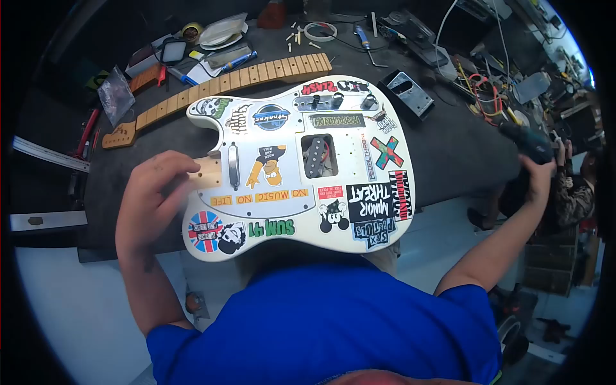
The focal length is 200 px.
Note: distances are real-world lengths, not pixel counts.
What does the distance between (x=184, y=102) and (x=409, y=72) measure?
0.547 metres

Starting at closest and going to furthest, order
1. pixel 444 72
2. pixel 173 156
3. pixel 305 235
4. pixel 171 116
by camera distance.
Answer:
1. pixel 173 156
2. pixel 305 235
3. pixel 171 116
4. pixel 444 72

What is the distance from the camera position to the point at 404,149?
322mm

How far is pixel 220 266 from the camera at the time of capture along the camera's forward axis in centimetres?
100.1

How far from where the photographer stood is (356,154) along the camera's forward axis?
0.307 meters

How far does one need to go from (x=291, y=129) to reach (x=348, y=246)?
7.83 inches

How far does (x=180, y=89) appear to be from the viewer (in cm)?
37.5

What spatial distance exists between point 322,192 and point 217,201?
0.510ft

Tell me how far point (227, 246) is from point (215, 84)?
0.324 metres

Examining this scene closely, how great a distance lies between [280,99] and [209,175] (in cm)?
16.9

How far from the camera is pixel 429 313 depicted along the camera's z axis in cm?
17.9

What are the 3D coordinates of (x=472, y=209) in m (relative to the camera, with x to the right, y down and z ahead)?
(1.221, 0.136, 1.112)

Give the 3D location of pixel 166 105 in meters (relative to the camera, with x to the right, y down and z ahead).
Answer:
(-0.329, -0.195, 0.324)

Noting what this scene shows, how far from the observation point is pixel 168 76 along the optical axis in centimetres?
35.8

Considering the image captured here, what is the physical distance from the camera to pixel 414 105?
0.360 meters

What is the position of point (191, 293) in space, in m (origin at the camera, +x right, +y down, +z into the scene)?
(-0.791, 0.677, 0.996)

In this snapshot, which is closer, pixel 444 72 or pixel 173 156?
pixel 173 156

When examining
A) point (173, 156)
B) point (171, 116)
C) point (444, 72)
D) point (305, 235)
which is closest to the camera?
point (173, 156)

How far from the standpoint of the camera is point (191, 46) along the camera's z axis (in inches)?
14.21

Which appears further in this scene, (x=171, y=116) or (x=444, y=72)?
(x=444, y=72)

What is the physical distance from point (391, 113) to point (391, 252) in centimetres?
40.1

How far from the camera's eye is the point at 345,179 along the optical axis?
29.8cm
